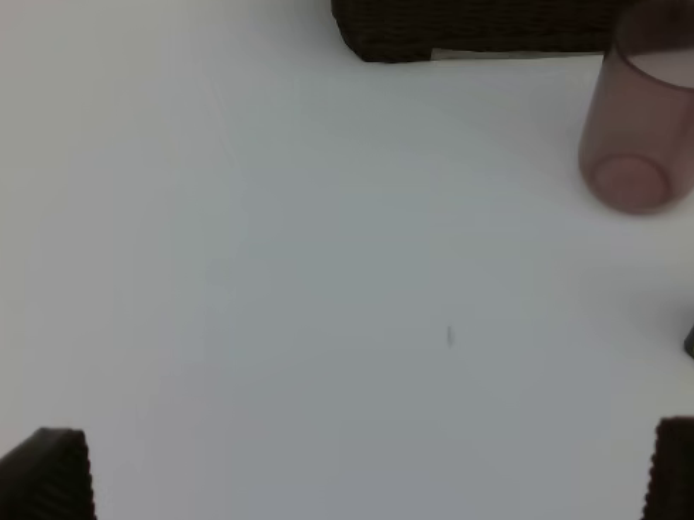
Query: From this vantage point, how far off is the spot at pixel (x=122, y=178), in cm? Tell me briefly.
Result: Close to 49.7 cm.
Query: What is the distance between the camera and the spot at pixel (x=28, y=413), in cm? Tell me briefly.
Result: Roughly 40.4 cm.
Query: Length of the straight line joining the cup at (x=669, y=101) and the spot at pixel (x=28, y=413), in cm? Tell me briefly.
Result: 33.4 cm or so.
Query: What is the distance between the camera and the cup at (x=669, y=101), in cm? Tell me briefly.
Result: Roughly 40.8 cm.
